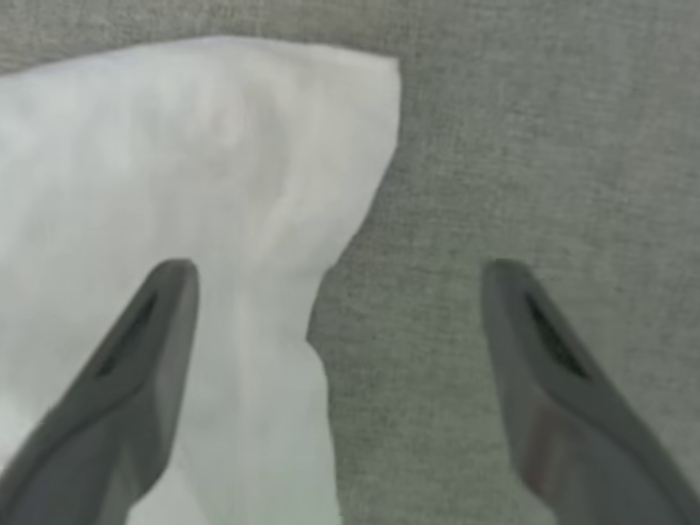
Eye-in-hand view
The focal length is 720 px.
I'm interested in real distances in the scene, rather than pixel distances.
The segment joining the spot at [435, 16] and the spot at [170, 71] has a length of 5.3 centimetres.
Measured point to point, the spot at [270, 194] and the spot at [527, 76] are 5.8 centimetres apart.
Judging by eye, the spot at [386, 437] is 15.6 centimetres from the camera.
